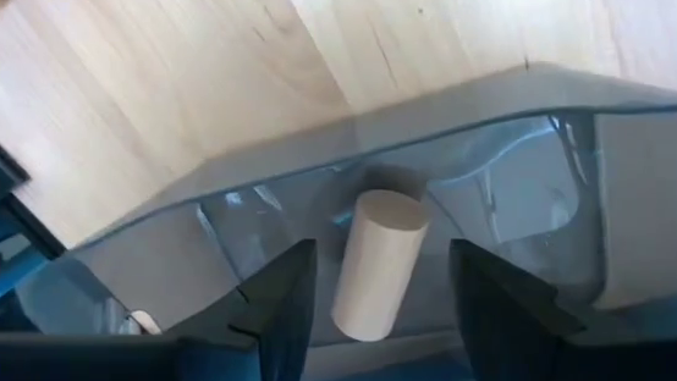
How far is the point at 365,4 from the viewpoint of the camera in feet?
0.455

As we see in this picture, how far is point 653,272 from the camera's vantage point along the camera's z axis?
0.167 meters

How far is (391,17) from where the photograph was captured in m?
0.139

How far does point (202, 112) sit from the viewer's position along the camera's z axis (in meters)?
0.170

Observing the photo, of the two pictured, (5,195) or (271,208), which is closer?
(271,208)

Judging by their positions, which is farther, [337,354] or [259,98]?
[337,354]

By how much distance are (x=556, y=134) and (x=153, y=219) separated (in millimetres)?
190

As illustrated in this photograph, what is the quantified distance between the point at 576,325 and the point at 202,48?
154mm

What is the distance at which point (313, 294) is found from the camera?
97 millimetres

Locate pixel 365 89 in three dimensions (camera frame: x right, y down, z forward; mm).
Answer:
(11, -39, 153)

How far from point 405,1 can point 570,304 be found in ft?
0.365

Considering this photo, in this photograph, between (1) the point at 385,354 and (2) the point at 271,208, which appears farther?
(1) the point at 385,354

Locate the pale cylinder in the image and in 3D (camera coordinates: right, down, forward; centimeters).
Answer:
(378, 263), at (1.5, 2.7, 15.0)

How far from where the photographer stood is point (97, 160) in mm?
192

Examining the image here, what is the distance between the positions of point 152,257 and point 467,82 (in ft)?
0.599

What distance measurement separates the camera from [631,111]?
137mm

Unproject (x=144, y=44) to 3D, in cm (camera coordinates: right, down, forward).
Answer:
(-7.9, -5.9, 16.0)

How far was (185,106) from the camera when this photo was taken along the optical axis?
0.558 feet
